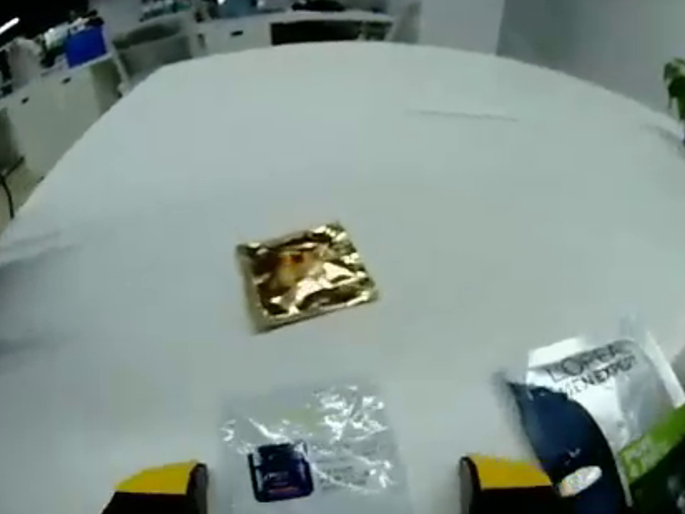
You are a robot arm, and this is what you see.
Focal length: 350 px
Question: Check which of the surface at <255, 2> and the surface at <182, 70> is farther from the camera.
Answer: The surface at <255, 2>.

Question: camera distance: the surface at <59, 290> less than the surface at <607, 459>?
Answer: Nope.

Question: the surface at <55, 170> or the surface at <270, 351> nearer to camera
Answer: The surface at <270, 351>.

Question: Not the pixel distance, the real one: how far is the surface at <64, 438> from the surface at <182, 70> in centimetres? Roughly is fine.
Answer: Roughly 79 cm.

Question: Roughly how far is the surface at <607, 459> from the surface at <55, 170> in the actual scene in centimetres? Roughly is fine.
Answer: Roughly 56 cm.

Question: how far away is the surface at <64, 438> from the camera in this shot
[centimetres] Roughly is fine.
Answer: Roughly 11 cm.

